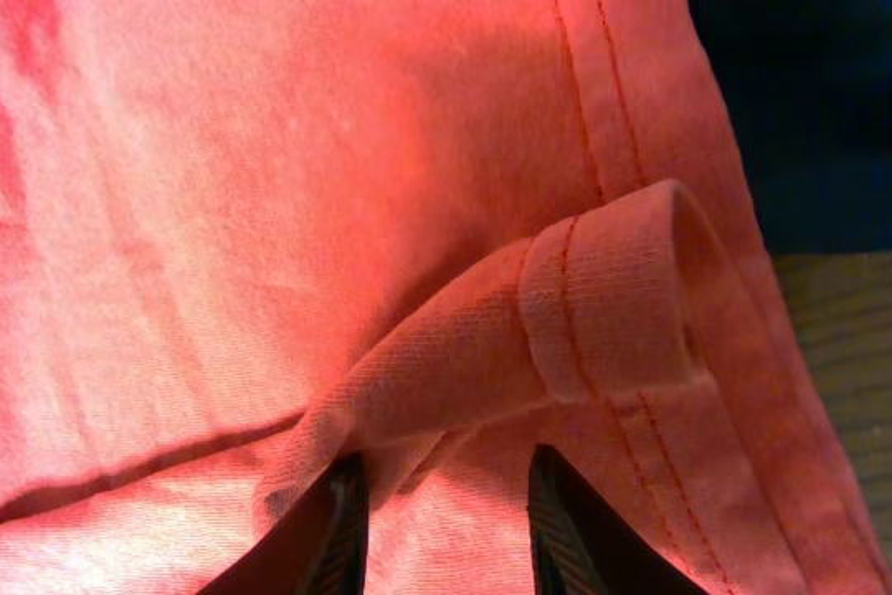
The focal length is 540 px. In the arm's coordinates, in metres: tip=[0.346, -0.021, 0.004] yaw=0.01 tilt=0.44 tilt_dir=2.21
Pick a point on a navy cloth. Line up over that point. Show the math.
Navy cloth: at (846, 114)
Spot straight below the gripper: (463, 460)
Error right in the image ≈ 0.064 m
Error up in the image ≈ 0.065 m
Image right, in the arm's axes = (cos(yaw), sin(yaw)) = (cos(0.01), sin(0.01)) = (1.000, 0.010)
Image up, in the arm's axes = (-sin(yaw), cos(yaw)) = (-0.010, 1.000)
Move = error right * image right + error up * image up = 0.064 * (1.000, 0.010) + 0.065 * (-0.010, 1.000) = (0.063, 0.066) m
New position = tip + move = (0.346, -0.021) + (0.063, 0.066) = (0.409, 0.045) m
Distance to move = sqrt(0.063^2 + 0.066^2) = 0.091 m
Lined up already (within 0.02 m)? 0.091 >= 0.02, so no
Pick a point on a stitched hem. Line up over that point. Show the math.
Stitched hem: at (552, 314)
Spot straight below the gripper: (463, 460)
Error right in the image ≈ 0.018 m
Error up in the image ≈ 0.033 m
Image right, in the arm's axes = (cos(yaw), sin(yaw)) = (cos(0.01), sin(0.01)) = (1.000, 0.010)
Image up, in the arm's axes = (-sin(yaw), cos(yaw)) = (-0.010, 1.000)
Move = error right * image right + error up * image up = 0.018 * (1.000, 0.010) + 0.033 * (-0.010, 1.000) = (0.018, 0.033) m
New position = tip + move = (0.346, -0.021) + (0.018, 0.033) = (0.364, 0.012) m
Distance to move = sqrt(0.018^2 + 0.033^2) = 0.038 m
Lined up already (within 0.02 m)? 0.038 >= 0.02, so no
